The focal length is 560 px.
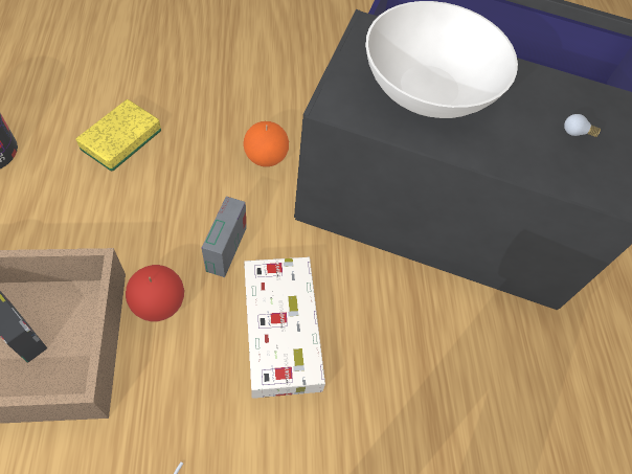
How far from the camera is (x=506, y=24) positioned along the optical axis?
0.891 m

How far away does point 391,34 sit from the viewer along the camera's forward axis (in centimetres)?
71.5

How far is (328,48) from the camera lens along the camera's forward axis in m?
1.074

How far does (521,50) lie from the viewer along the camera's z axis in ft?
3.016

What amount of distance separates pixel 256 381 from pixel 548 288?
0.423 meters

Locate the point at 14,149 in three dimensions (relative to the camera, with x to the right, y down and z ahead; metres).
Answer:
(-0.469, -0.137, 0.876)

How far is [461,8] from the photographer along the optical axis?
0.710m

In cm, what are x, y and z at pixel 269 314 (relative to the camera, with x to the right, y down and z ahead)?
(-6.2, 10.2, 74.6)

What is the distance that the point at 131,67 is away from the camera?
39.67 inches

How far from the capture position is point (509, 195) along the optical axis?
2.180 feet

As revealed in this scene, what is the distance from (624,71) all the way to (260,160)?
22.20 inches

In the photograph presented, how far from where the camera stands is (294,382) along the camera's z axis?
0.702 meters

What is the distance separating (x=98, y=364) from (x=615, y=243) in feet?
2.052

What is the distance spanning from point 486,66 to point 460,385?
0.417 m

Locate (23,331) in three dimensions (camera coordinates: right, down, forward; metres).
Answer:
(-0.348, 0.112, 0.670)

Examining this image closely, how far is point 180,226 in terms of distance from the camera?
84.8 cm

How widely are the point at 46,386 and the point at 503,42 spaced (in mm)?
710

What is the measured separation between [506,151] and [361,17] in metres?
0.280
